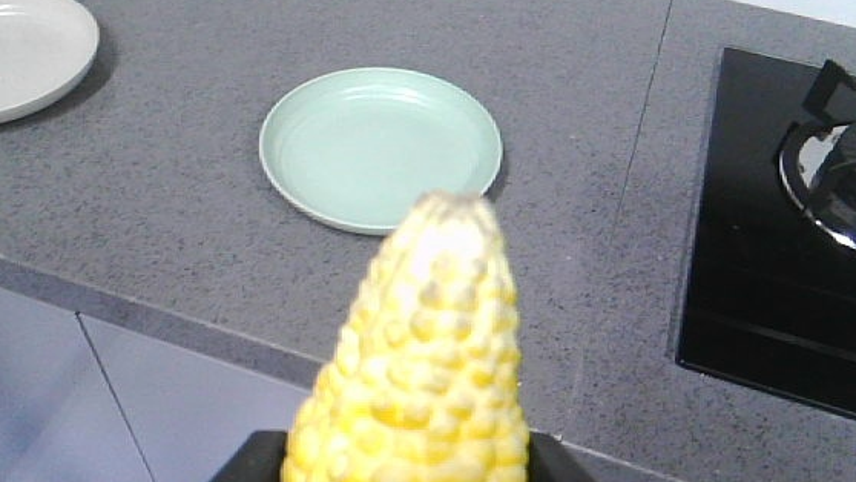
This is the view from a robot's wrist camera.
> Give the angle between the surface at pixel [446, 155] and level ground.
~6°
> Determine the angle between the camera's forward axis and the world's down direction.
~43°
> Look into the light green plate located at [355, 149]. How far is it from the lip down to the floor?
~2.0 cm
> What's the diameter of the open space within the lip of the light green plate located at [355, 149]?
~18.5 cm
